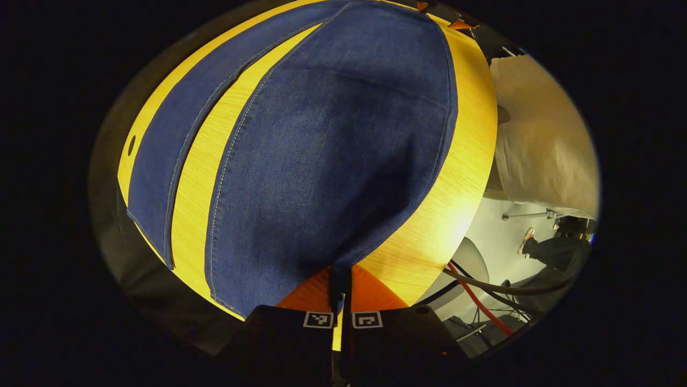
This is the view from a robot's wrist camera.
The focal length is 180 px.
Report the point-to-point distance between the spot at pixel <318, 85> and the spot at pixel <307, 309>. I need it in cm. Answer in JSON.
Answer:
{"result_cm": 19.6}
For this image, determine the depth of the spot at pixel <205, 250>. I need it in cm. Answer in JSON.
Answer:
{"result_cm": 14.7}
Compare the depth of the spot at pixel <318, 85> and the spot at pixel <372, 285>. Which is farther? Answer in JSON.
Answer:
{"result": "spot at pixel <318, 85>"}
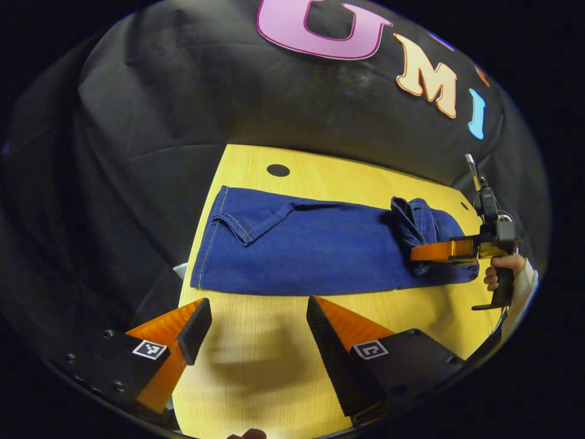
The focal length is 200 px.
Report the point-to-point distance between the spot at pixel <233, 117> and the spot at pixel <325, 210>. I need it in cm. Answer in JSON.
Answer:
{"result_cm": 35.6}
For this image, determine the depth of the spot at pixel <325, 210>. I need it in cm. Answer in JSON.
Answer:
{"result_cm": 38.5}
Compare the depth of the spot at pixel <233, 117> and the spot at pixel <319, 80>. Which is farther? Answer in JSON.
Answer:
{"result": "spot at pixel <233, 117>"}
